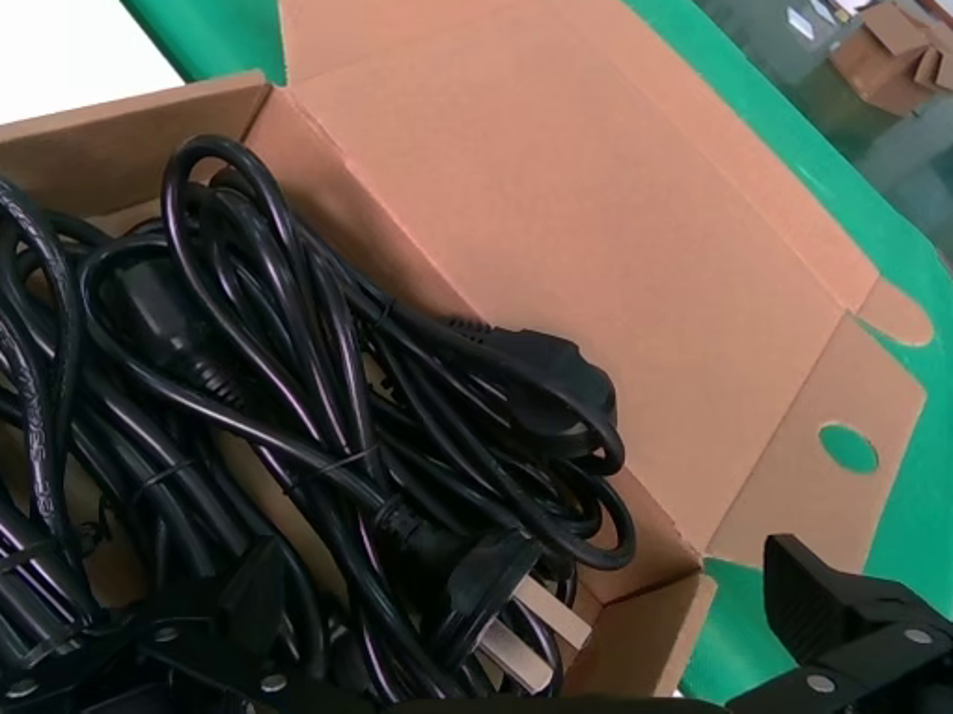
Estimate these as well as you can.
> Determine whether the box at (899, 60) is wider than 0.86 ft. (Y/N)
Y
